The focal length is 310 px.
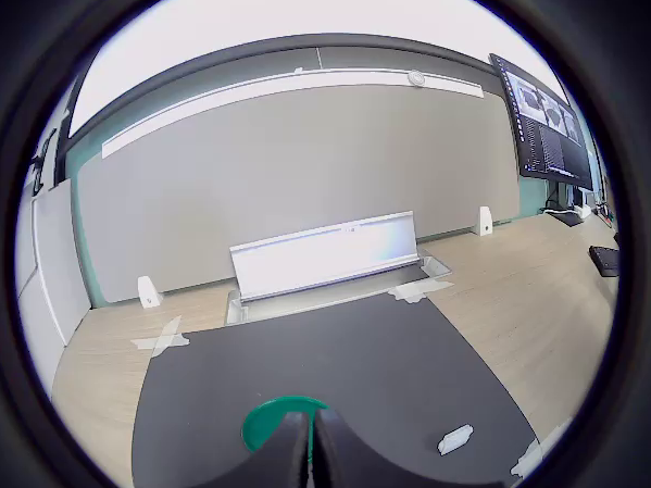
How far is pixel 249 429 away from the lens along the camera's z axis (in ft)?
0.72

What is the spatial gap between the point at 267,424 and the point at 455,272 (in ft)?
1.18

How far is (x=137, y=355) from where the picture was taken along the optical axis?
33.2cm

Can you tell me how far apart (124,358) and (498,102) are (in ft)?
2.91

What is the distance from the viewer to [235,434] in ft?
0.71

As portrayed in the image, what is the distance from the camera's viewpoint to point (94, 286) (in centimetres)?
48.7

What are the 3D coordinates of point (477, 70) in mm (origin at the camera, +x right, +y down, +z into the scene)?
(358, -417, 464)

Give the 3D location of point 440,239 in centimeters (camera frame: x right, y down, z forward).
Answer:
(23.0, -1.1, 57.8)

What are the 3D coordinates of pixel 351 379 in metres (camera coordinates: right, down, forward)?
(0.026, 0.134, 0.279)

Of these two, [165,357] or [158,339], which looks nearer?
[165,357]

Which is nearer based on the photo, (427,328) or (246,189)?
(427,328)

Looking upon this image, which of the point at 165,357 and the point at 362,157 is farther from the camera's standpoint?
the point at 362,157

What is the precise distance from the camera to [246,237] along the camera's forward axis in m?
0.49

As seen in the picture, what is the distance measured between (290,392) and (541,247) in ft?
1.79

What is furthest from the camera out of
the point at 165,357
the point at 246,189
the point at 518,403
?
the point at 246,189

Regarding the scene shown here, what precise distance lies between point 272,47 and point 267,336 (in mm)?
462

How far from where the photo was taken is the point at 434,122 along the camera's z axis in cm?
48.1

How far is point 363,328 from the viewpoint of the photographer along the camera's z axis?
0.36m

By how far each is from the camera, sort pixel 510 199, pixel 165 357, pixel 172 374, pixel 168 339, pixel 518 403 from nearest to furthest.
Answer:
pixel 518 403, pixel 172 374, pixel 165 357, pixel 168 339, pixel 510 199

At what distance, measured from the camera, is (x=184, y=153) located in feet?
1.38

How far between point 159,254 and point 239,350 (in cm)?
25.1

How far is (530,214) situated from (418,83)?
514 mm

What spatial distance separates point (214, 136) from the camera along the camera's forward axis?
1.393ft
